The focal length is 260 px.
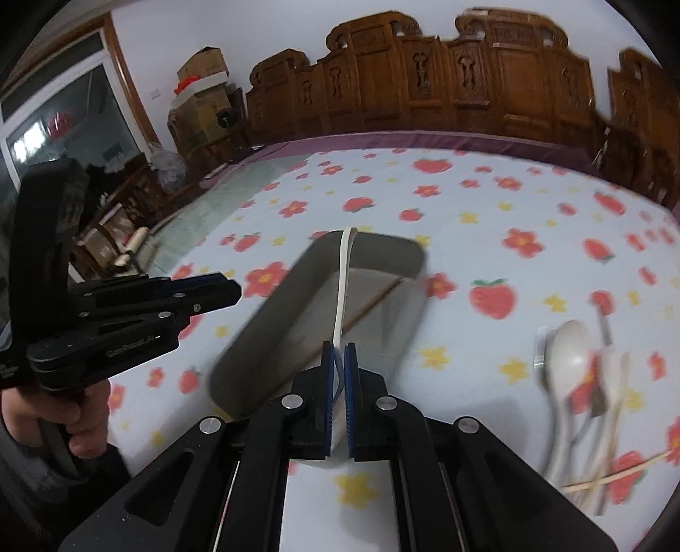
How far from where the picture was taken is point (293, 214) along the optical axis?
45.6cm

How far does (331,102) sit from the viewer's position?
1.198 m

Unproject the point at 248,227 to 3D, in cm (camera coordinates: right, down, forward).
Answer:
(-17.3, -11.4, 47.4)

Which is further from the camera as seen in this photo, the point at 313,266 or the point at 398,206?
the point at 398,206

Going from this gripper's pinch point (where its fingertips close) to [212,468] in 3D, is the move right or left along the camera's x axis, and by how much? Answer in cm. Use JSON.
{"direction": "left", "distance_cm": 3.5}

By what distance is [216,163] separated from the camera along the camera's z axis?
1526mm

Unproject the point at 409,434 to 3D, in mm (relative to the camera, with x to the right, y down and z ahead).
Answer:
(20, 42, 64)

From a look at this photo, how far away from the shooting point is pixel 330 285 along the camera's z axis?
0.299 meters

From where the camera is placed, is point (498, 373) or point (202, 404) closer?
point (498, 373)

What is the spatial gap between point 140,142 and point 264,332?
7.490ft

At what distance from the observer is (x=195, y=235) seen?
1.789 feet

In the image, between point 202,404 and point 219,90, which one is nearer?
point 202,404

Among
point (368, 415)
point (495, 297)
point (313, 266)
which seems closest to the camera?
point (368, 415)

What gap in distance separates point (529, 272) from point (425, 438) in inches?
10.29

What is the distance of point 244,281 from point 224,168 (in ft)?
4.549

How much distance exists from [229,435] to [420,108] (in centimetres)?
132.5

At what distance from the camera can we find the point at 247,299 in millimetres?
328

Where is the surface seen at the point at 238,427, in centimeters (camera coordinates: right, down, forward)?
(-3.2, 4.6, 7.1)

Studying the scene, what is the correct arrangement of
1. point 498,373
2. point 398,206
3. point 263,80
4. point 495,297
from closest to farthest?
1. point 498,373
2. point 495,297
3. point 398,206
4. point 263,80

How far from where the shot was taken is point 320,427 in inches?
2.88

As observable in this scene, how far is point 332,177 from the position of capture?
1.746 ft

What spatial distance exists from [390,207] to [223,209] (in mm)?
439

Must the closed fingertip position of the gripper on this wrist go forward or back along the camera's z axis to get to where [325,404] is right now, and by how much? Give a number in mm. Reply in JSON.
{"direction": "back", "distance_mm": 47}

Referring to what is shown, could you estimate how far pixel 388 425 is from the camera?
72 millimetres

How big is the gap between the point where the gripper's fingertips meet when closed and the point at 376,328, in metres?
0.119

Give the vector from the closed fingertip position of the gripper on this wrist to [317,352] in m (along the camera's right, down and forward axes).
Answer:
(-0.021, 0.026, 0.114)

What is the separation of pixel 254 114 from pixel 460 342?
198.7 centimetres
